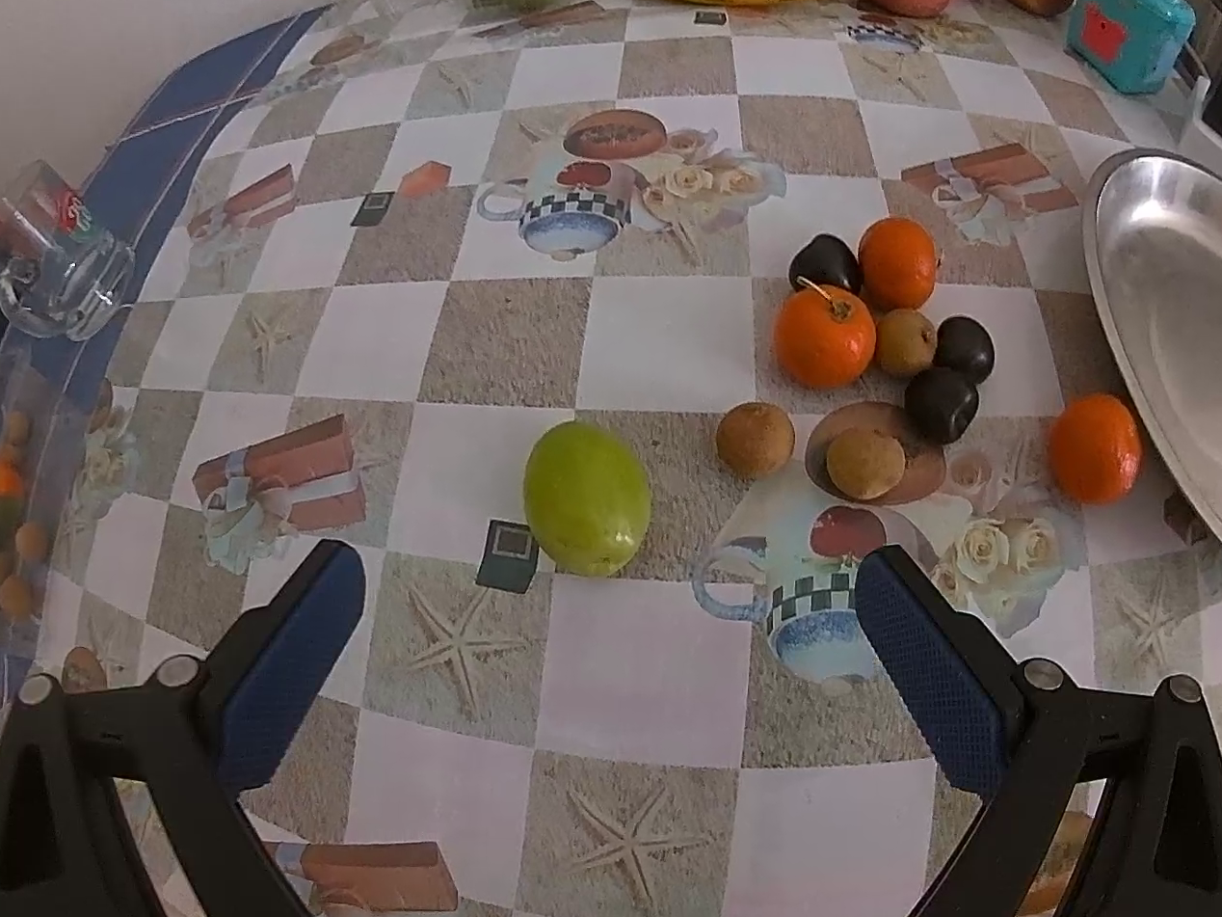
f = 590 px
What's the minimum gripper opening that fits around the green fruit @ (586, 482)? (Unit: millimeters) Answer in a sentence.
The physical width of the green fruit @ (586, 482) comes out to 38 mm.
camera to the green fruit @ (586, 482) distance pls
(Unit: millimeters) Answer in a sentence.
The picture puts the green fruit @ (586, 482) at a depth of 170 mm.
